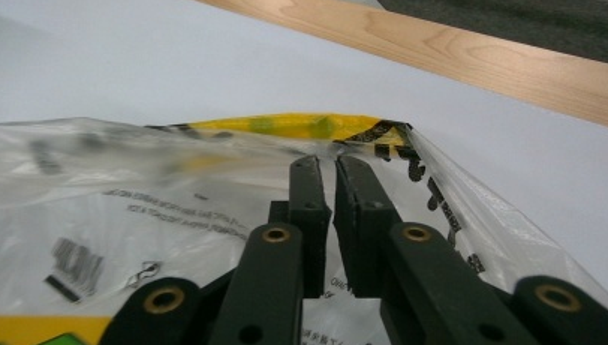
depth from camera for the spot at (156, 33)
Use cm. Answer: 25.4
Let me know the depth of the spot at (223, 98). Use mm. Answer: 214
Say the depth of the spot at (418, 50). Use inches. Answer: 9.0
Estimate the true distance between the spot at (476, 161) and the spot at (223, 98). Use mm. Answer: 155
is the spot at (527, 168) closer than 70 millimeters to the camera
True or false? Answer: false
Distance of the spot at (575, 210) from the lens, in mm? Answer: 149
